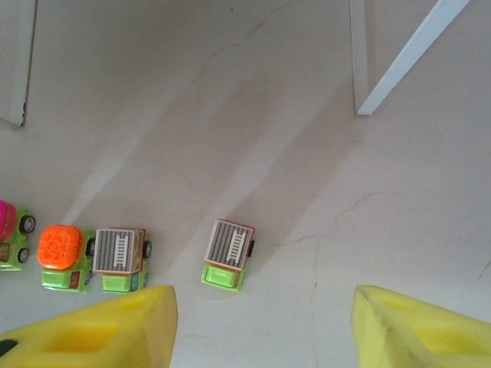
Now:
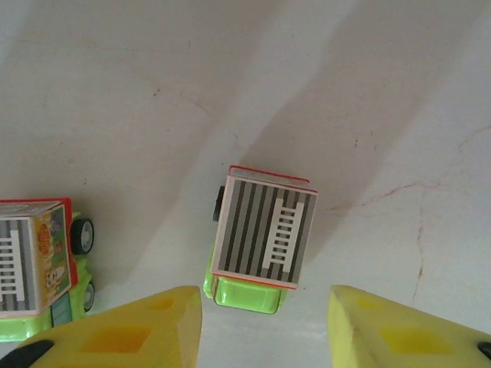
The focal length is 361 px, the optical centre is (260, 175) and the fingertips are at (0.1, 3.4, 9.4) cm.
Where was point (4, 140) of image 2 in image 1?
[116, 201]
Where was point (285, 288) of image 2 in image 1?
[236, 271]
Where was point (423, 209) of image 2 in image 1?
[317, 249]
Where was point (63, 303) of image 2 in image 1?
[136, 277]
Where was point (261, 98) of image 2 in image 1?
[237, 189]
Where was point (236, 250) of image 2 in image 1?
[215, 251]
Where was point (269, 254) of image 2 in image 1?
[230, 254]
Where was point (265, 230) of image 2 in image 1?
[228, 243]
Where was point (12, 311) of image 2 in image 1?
[119, 271]
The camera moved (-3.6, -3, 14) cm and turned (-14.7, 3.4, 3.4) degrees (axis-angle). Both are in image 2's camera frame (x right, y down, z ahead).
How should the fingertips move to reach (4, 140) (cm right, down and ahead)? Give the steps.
In image 1: (116, 201)
Lens distortion: small
Without the rotation = (116, 201) rotated by (14.7, -3.4, -3.4) degrees = (88, 117)
Shift in x = 88 - 4 = 84 px
Pixels from centre = 88 - 260 = -172 px
Depth = (focal length * move right - pixels from centre * move ahead) / shift = (361 * (-3.6) - (-172) * 14) / 84 = (-1299.6 - (-2408)) / 84 = 1108.4 / 84 = 13.2 cm
Right of the camera = (x - centre x) * depth / focal length = (4 - 260) * 13.2 / 361 = -9.4 cm
Down from the camera = (y - centre y) * depth / focal length = (140 - 175) * 13.2 / 361 = -1.3 cm
From the fingertips = (right, down, depth) - fingertips = (-9.4, -1.3, 13.2) - (0.1, 3.4, 9.4) = (-9.5, -4.7, 3.8) cm
Is that point where the fingertips would close? no
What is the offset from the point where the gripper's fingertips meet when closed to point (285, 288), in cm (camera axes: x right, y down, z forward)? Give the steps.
In image 1: (236, 271)
Lens distortion: small
Without the rotation = (236, 271) rotated by (14.7, -3.4, -3.4) degrees = (218, 178)
Shift in y = 178 - 288 = -110 px
Pixels from centre = 178 - 175 = 3 px
Depth = (focal length * move down - pixels from centre * move ahead) / shift = (361 * (-3) - 3 * 14) / (-110) = (-1083 - 42) / (-110) = -1125 / (-110) = 10.2 cm
Right of the camera = (x - centre x) * depth / focal length = (285 - 260) * 10.2 / 361 = 0.7 cm
Down from the camera = (y - centre y) * depth / focal length = (288 - 175) * 10.2 / 361 = 3.2 cm
From the fingertips = (right, down, depth) - fingertips = (0.7, 3.2, 10.2) - (0.1, 3.4, 9.4) = (0.6, -0.2, 0.8) cm
Is that point where the fingertips would close? maybe
